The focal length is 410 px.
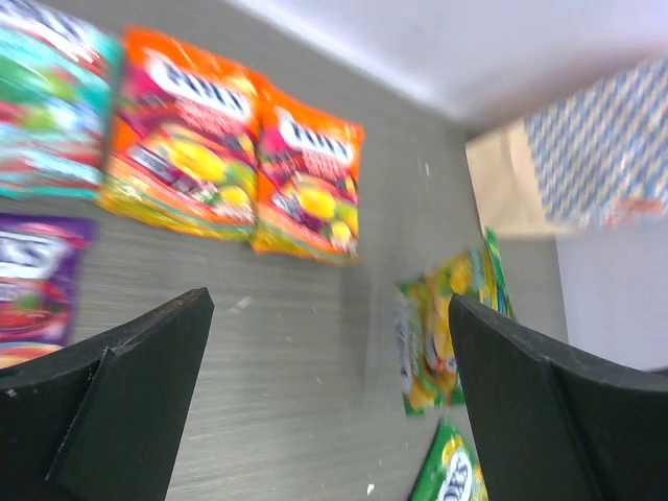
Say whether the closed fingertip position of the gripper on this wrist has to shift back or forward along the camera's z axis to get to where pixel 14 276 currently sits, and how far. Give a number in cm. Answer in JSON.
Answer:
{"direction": "forward", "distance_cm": 10.9}

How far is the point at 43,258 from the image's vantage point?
0.896 ft

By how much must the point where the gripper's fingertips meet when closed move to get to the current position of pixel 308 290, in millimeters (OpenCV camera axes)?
(-25, 23, 281)

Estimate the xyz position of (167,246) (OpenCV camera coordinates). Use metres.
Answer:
(-0.143, -0.005, 0.350)

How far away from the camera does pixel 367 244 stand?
0.496m

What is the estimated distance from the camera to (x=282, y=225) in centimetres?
39.8

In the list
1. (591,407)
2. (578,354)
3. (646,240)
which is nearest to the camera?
(591,407)

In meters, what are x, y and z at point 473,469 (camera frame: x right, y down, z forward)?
(0.170, 0.265, 0.495)

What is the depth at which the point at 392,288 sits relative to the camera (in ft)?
1.665

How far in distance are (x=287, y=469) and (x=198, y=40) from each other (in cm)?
42.6

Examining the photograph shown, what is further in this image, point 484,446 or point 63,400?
point 484,446

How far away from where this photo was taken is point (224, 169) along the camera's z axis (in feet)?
1.224

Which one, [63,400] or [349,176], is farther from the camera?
[349,176]

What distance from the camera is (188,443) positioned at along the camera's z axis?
329mm

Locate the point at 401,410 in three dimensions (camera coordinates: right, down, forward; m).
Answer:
(0.078, 0.185, 0.476)

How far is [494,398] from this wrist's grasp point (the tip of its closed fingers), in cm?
6.5

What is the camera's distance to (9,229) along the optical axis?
26.9 centimetres

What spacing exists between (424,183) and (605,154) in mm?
233

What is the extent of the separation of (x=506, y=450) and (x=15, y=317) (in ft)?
0.963

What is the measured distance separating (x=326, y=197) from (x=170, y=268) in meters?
0.174

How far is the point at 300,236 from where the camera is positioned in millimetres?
410

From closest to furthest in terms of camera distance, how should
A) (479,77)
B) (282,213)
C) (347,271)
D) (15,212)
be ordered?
(15,212) < (282,213) < (347,271) < (479,77)

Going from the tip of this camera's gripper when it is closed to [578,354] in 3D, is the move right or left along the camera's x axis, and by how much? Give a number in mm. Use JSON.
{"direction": "right", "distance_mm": 56}

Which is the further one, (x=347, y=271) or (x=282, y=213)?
(x=347, y=271)

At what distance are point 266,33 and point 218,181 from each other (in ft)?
0.695

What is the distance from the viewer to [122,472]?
8.8 centimetres

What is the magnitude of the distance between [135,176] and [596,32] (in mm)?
584
